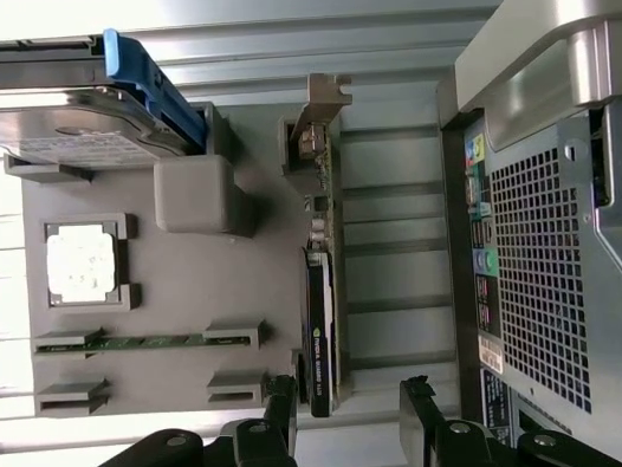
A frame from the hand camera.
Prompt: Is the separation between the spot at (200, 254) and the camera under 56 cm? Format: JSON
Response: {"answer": true}

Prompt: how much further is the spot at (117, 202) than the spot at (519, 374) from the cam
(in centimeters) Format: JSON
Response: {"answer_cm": 7.6}

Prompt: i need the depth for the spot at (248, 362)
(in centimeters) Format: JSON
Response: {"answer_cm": 31.8}

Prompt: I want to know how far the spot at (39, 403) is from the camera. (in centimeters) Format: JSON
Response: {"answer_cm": 29.4}

